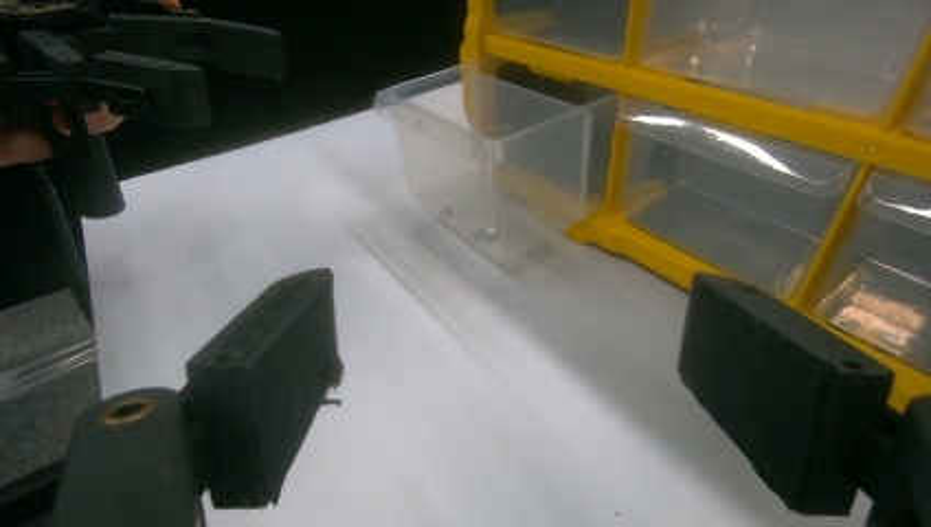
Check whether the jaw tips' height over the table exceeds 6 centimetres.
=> yes
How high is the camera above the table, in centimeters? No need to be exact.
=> 20
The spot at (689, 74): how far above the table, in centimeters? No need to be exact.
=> 12
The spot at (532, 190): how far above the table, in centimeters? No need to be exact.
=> 7
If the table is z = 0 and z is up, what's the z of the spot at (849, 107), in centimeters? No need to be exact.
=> 12
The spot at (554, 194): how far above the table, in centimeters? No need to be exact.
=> 6
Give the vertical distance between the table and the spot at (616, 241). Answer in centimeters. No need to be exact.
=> 2
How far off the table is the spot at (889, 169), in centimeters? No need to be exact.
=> 11
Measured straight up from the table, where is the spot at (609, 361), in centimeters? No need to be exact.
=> 0
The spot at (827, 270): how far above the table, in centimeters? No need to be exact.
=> 5
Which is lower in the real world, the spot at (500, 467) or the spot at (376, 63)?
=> spot at (500, 467)
